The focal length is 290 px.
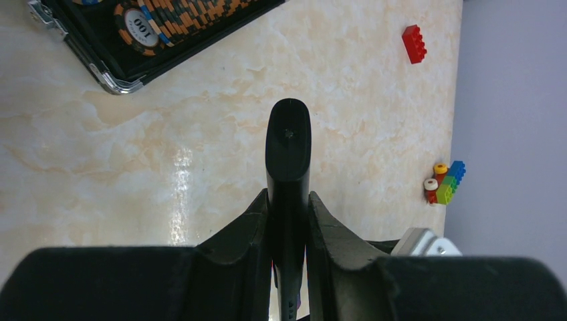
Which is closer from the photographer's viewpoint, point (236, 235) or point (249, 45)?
point (236, 235)

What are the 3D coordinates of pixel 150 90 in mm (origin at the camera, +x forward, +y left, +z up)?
(242, 116, 59)

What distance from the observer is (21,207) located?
191mm

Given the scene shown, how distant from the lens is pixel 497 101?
0.74 m

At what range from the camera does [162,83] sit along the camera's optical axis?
24.8 centimetres

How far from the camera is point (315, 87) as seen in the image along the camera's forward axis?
38.2cm

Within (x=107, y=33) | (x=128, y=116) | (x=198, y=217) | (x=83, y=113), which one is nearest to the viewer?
(x=107, y=33)

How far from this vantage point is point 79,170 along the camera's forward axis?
211 millimetres

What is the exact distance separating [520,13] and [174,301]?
3.249ft

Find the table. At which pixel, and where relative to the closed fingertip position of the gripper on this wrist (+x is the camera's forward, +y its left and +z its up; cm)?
(180, 194), offset (11.7, 9.9, -1.2)

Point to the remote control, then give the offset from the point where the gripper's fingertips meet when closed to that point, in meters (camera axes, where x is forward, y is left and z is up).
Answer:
(287, 144), offset (-0.051, 0.000, 0.025)

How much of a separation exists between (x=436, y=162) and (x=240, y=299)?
73.1 cm

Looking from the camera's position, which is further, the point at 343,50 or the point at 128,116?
the point at 343,50

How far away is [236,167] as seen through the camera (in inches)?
12.03

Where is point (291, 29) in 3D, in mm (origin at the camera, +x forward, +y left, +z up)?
(346, -4, 157)

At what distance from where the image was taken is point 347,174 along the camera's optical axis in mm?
443

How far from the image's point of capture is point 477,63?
0.78 metres

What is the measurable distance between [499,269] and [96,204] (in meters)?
0.26

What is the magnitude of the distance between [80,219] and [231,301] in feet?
0.71
